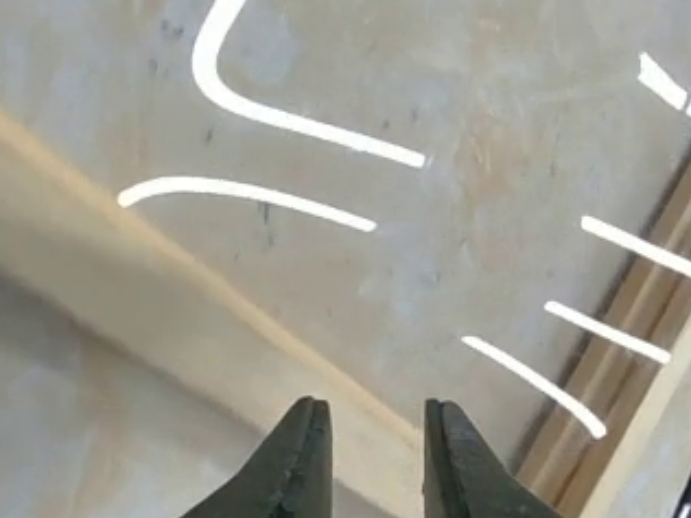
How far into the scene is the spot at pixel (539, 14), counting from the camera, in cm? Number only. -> 22.4
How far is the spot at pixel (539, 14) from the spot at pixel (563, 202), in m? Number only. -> 0.051
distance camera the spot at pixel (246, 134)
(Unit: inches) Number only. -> 7.0
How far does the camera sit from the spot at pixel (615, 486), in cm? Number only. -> 28.0
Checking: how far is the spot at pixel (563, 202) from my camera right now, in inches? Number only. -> 9.8
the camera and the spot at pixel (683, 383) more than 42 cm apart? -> no
